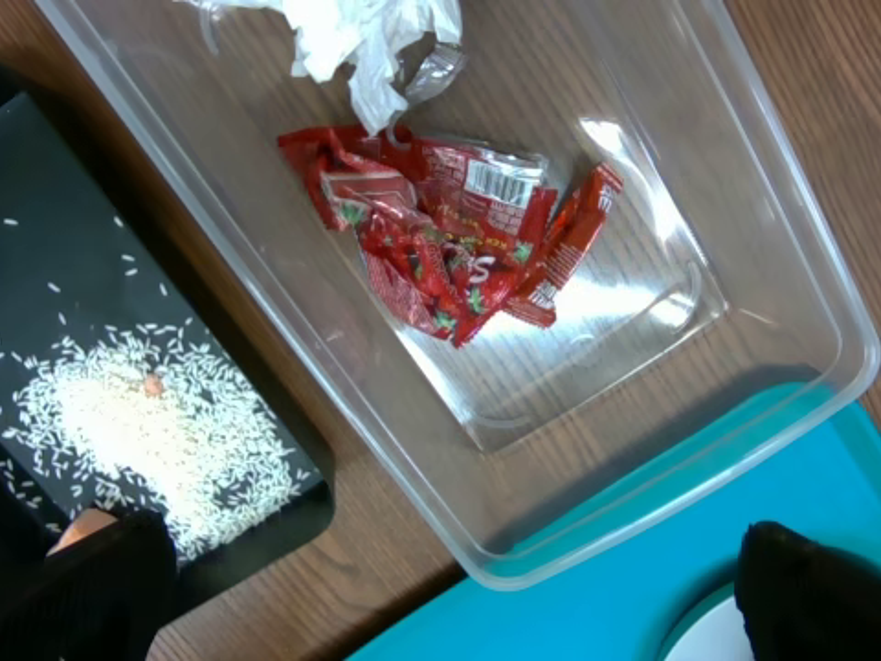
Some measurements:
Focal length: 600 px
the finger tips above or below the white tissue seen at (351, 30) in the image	Below
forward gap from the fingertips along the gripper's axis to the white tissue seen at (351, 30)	0.19 meters
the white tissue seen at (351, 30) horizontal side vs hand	Left
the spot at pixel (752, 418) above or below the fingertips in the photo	Above
